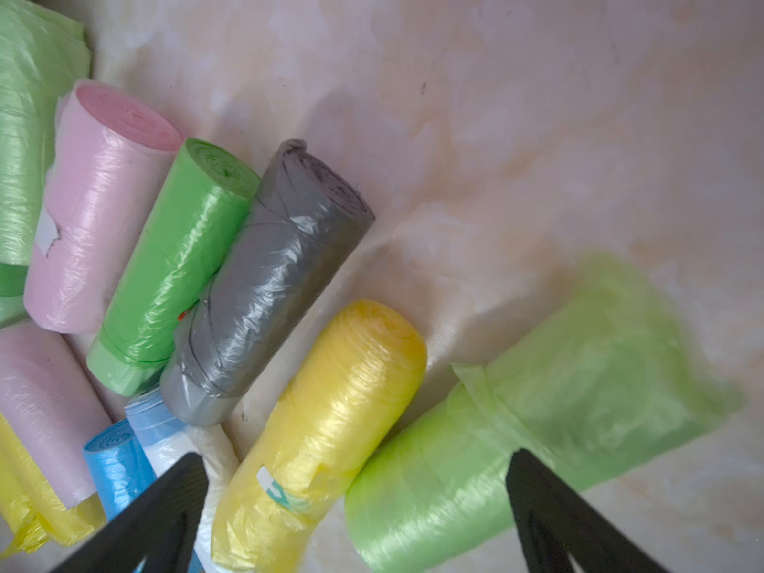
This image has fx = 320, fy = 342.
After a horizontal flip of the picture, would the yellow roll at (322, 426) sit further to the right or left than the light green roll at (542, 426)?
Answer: Right
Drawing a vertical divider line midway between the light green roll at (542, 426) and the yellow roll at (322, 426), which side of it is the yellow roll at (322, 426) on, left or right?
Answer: Left
